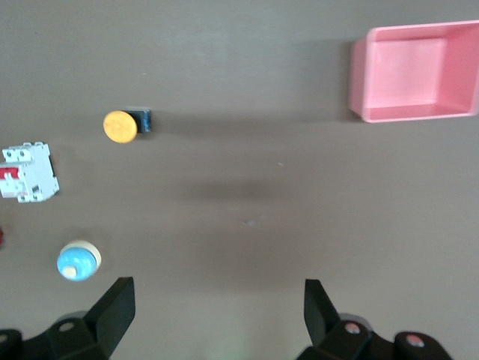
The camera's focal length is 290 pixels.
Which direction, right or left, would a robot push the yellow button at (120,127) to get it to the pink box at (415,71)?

Right.

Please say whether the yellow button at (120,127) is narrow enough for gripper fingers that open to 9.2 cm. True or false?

True.

